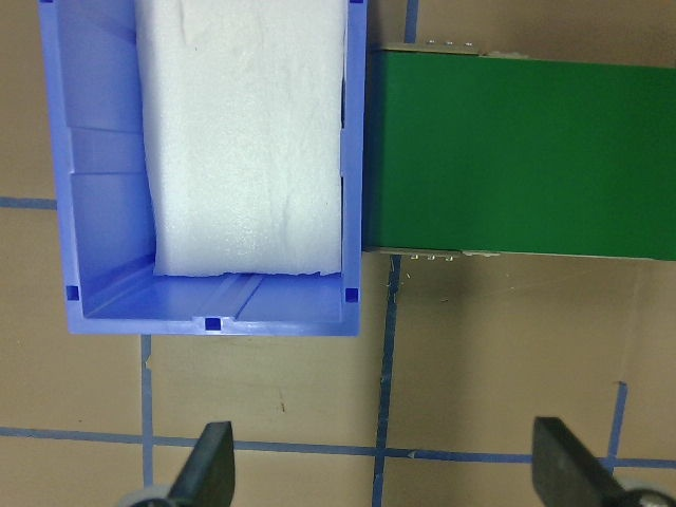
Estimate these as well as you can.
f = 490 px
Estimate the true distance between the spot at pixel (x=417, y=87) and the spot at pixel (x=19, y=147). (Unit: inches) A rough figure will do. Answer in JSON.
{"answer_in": 14}

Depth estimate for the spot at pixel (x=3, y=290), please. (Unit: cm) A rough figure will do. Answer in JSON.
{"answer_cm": 48}

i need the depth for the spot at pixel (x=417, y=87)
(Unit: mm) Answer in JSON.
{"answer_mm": 373}

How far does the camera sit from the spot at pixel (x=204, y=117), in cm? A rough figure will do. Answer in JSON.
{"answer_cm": 41}

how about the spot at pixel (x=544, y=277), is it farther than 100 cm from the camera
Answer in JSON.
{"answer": false}

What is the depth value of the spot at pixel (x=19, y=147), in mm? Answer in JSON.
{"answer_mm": 451}

